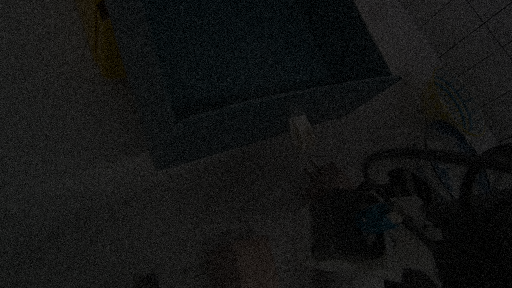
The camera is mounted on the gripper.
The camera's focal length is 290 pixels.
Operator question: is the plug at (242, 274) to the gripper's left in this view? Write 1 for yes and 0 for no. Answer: 1
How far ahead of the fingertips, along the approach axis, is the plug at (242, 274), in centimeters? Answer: 7.9 cm
